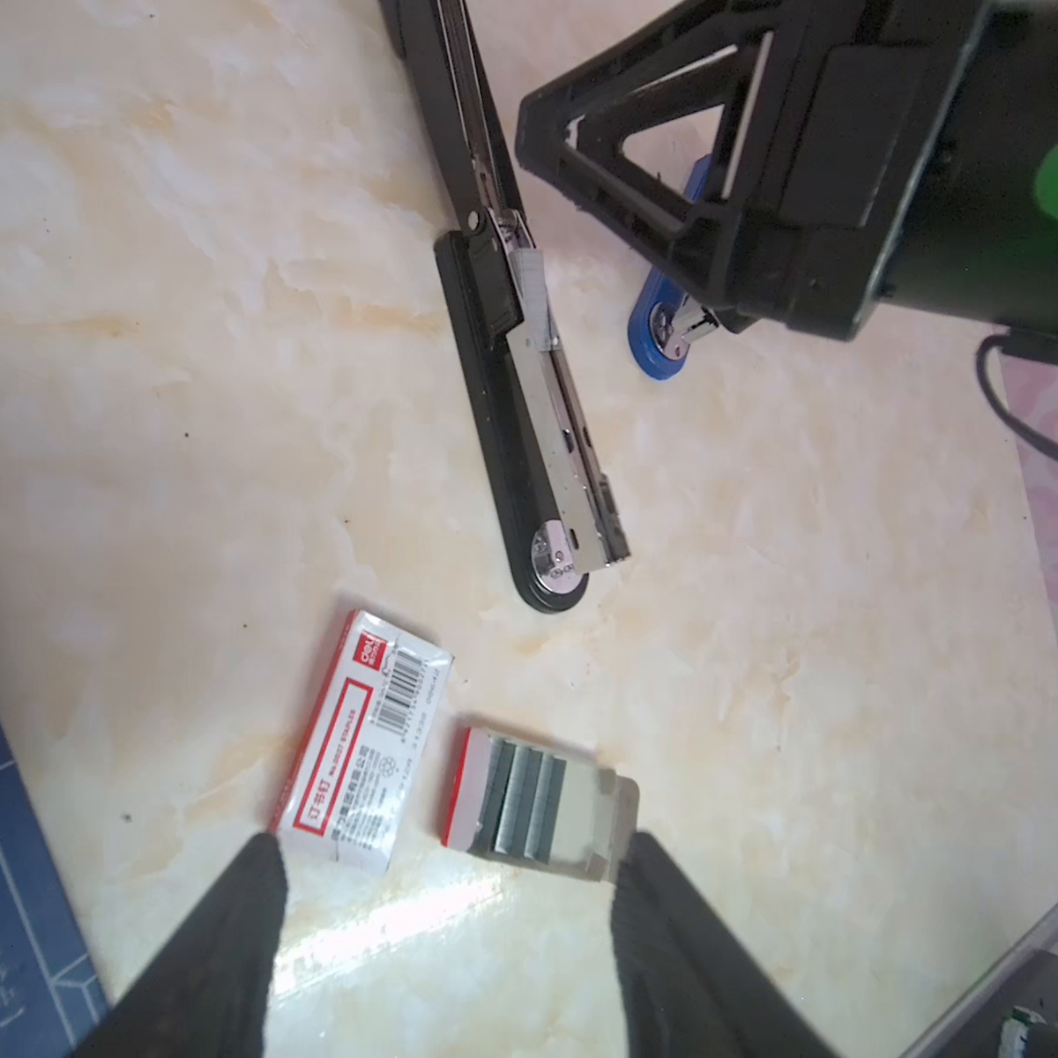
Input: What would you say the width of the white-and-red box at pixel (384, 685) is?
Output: Approximately 3.8 centimetres
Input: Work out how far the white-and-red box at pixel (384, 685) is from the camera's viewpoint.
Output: Approximately 19.4 centimetres
